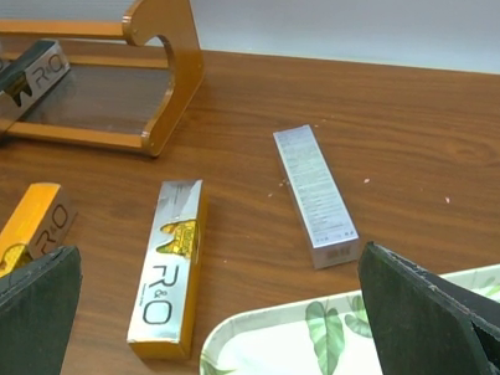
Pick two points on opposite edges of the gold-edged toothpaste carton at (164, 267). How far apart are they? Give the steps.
Real size ≈ 5.3 cm
Endpoints: (143, 265), (198, 272)
Apparent size = √((198 − 143)² + (272 − 265)²) = 55 px
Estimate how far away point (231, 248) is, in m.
0.513
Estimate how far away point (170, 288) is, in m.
0.447
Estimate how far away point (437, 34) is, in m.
0.651
